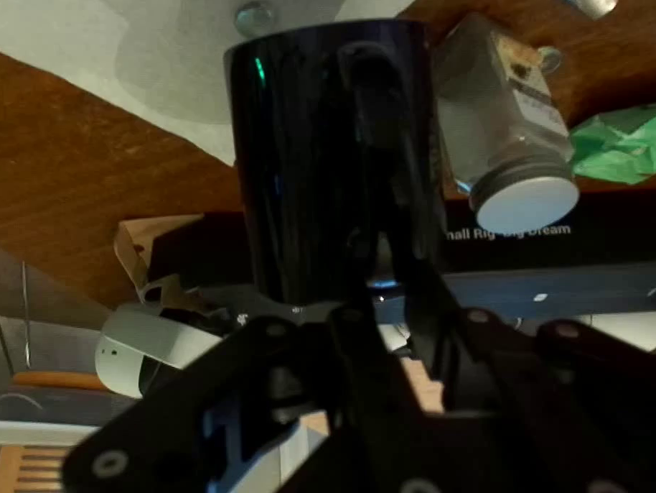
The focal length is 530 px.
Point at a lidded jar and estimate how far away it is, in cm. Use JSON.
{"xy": [499, 130], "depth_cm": 22.4}
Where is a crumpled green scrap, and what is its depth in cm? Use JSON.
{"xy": [635, 144], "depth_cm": 30.4}
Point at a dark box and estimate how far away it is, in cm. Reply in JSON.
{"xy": [599, 256], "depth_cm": 36.5}
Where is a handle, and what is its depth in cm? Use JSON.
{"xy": [377, 112], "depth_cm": 14.8}
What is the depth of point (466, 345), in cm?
11.4
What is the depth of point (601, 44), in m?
0.282
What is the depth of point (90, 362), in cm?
228.3
